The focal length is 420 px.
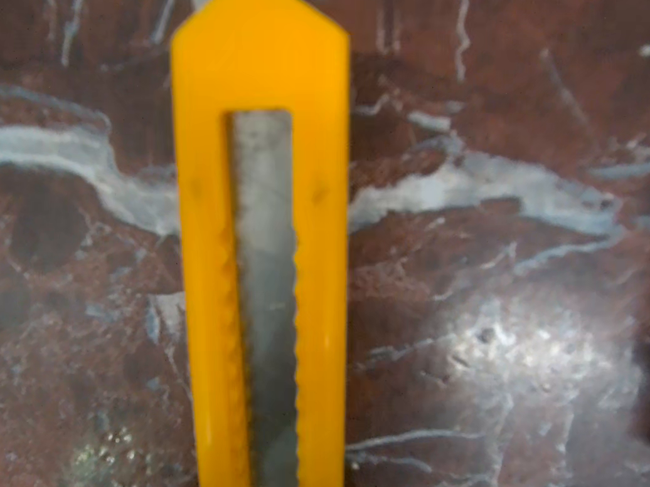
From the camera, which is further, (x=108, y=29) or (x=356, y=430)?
(x=356, y=430)

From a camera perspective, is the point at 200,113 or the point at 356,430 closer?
the point at 200,113

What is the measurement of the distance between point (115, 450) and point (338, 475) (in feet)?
0.169

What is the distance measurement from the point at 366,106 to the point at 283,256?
2.6 centimetres

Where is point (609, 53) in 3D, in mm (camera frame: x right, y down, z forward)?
(38, -24, 65)

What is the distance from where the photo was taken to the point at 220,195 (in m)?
0.066

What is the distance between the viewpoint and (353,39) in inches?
2.53

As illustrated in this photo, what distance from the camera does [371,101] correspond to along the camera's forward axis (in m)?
0.067

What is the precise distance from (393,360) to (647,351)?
0.043 m

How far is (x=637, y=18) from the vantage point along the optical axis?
6.4 cm

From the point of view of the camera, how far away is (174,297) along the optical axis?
0.076 meters

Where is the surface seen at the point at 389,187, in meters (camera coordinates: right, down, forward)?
(0.010, -0.008, 0.070)

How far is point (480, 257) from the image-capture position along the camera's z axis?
0.074 meters

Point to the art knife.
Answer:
(258,73)

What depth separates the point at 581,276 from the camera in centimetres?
7.5

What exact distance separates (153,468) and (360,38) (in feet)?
0.298

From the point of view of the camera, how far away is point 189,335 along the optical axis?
71mm
